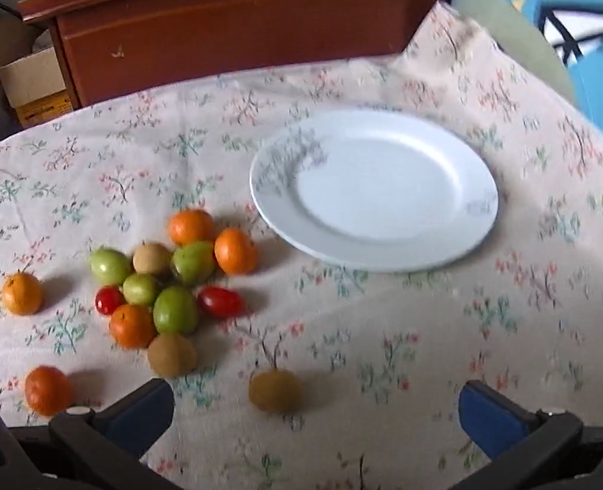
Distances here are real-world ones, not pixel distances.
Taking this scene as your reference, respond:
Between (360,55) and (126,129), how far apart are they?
11.27 inches

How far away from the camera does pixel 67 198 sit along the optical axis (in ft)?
1.23

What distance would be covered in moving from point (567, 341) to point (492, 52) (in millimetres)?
292

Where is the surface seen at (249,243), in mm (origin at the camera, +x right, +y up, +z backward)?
(-35, 1, -295)

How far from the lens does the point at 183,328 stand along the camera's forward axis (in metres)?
0.26

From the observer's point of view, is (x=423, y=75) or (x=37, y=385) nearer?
(x=37, y=385)

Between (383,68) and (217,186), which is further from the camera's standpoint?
(383,68)

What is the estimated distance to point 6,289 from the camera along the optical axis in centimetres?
27.1

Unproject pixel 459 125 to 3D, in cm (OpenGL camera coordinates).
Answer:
(16.2, 12.7, -42.5)

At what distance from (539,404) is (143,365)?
0.824 feet

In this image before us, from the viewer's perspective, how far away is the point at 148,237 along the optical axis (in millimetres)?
332

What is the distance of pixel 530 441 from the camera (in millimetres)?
69

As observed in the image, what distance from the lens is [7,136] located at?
0.57 meters

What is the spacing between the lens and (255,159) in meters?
0.37

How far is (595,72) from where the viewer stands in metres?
0.27

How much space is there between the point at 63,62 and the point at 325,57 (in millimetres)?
308

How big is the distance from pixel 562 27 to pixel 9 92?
0.69 meters

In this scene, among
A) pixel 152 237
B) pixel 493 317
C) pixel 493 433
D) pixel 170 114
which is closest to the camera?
pixel 493 433

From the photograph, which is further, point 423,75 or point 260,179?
point 423,75

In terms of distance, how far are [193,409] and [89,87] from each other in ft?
1.29

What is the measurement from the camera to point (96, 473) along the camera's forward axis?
61 millimetres

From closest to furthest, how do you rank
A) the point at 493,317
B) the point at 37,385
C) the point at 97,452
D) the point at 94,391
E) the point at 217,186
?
1. the point at 97,452
2. the point at 37,385
3. the point at 94,391
4. the point at 493,317
5. the point at 217,186

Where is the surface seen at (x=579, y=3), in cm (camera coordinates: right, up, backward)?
(22.5, 20.6, -26.8)
